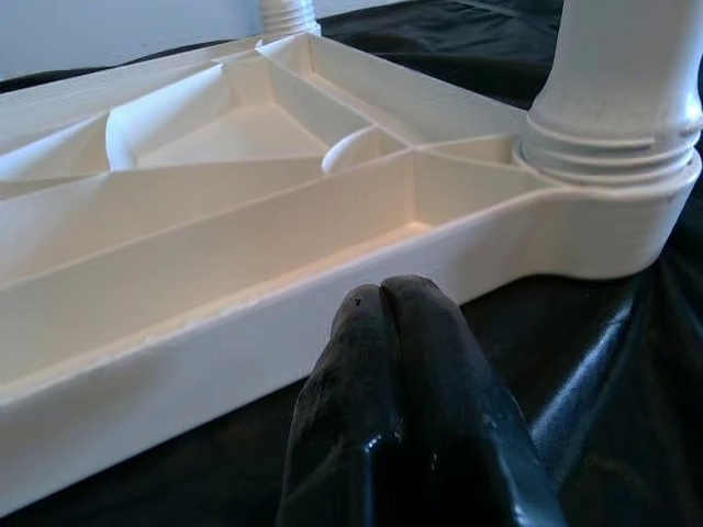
The surface at <598, 340> — depth? Measure in millimetres. Leave out the unit.

127

The surface at <96, 80> — depth? Measure in millimetres. Leave out the unit.

284

The surface at <557, 475> — depth? Measure in millimetres. Leave out the unit.

103

The surface at <502, 144> — depth? Measure in millimetres. Leave out the unit.

169

The surface at <509, 310> — depth? Measure in millimetres. Leave out the unit.

143

The surface at <360, 270> — depth? Measure in millimetres. Leave out the unit.

114

What's the z-distance of the surface at <416, 202> from the camera? Measure in millimetres. Leave out the unit.

169

